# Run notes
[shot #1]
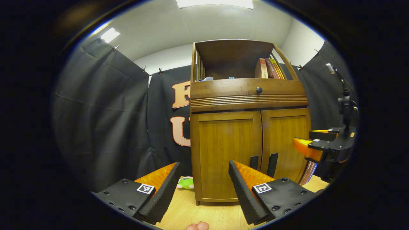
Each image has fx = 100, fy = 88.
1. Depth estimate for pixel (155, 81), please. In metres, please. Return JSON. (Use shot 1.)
{"value_m": 1.09}
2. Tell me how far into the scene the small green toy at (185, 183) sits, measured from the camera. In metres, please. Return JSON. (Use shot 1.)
{"value_m": 0.53}
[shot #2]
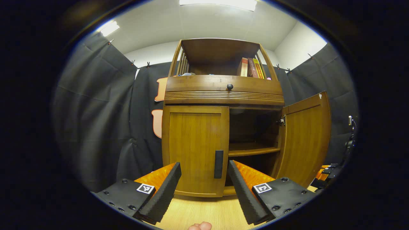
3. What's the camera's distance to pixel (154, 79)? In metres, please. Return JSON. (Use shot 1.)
{"value_m": 1.10}
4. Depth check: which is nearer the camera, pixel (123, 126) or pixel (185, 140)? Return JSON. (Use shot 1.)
{"value": "pixel (123, 126)"}
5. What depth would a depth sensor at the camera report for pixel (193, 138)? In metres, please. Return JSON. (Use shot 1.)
{"value_m": 0.39}
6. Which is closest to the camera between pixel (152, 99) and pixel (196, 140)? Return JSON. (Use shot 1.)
{"value": "pixel (196, 140)"}
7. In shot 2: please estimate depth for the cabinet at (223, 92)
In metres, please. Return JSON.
{"value_m": 0.42}
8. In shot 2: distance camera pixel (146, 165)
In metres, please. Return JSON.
{"value_m": 0.86}
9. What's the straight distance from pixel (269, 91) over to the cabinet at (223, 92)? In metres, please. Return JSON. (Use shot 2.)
{"value_m": 0.23}
